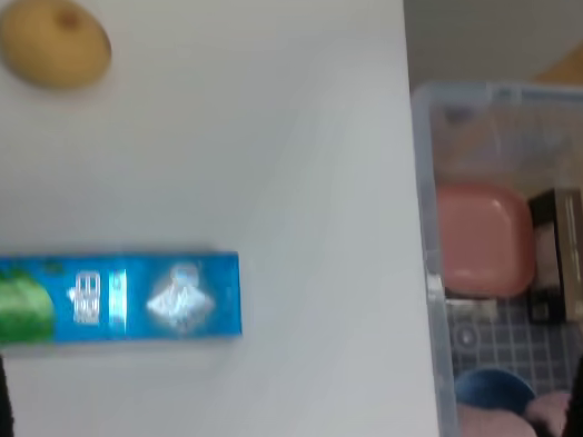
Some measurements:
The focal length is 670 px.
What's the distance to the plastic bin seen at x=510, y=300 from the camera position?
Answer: That's 31.2 inches.
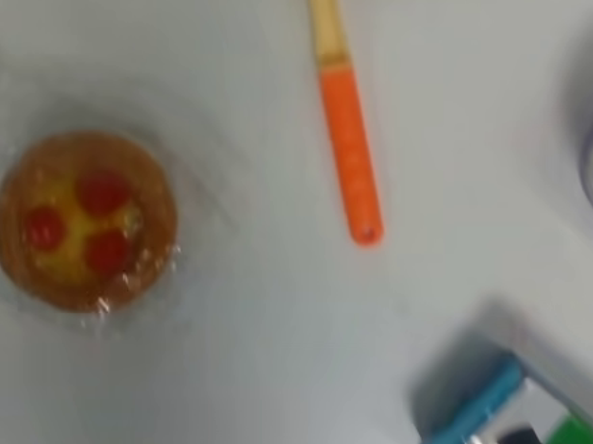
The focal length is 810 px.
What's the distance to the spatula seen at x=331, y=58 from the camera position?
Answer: That's 12.4 inches.
